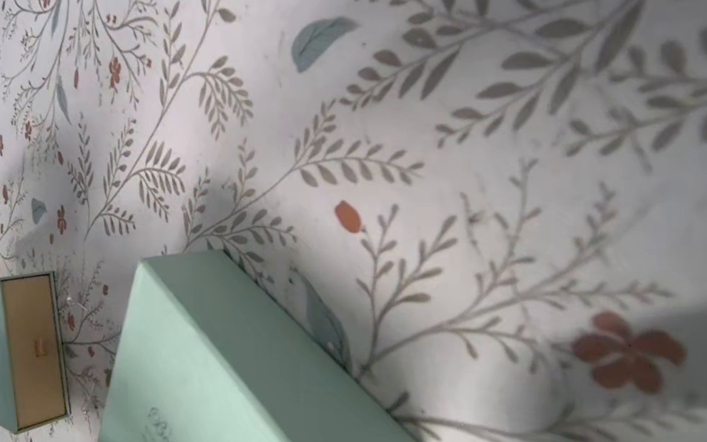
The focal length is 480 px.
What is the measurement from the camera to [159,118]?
7.71 inches

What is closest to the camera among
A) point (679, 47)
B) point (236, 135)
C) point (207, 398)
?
point (679, 47)

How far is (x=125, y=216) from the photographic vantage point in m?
0.219

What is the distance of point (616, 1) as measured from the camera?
0.106 meters

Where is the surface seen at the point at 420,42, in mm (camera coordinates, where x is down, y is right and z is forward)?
(-40, 14, 128)

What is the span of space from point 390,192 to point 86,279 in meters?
0.203

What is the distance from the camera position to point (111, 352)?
236mm

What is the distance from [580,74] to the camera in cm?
11.0

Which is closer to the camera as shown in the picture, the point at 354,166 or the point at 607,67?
the point at 607,67

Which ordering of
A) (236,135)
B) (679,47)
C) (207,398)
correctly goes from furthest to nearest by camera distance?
1. (236,135)
2. (207,398)
3. (679,47)

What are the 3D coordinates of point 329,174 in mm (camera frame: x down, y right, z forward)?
(-13, -8, 145)

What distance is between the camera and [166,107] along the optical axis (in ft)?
0.633

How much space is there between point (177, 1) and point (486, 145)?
0.440 feet

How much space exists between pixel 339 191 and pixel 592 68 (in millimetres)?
62

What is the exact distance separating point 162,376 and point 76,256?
0.161m

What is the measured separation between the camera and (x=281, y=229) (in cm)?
15.8

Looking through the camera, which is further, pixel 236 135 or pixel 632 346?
pixel 236 135

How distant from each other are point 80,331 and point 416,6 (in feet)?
0.813

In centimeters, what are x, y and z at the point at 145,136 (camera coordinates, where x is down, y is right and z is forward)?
(-3.6, -9.4, 20.3)

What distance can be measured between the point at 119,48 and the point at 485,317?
194 millimetres

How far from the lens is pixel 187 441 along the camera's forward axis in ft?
0.434

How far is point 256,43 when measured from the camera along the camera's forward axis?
16.0cm

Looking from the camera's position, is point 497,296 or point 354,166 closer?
point 497,296
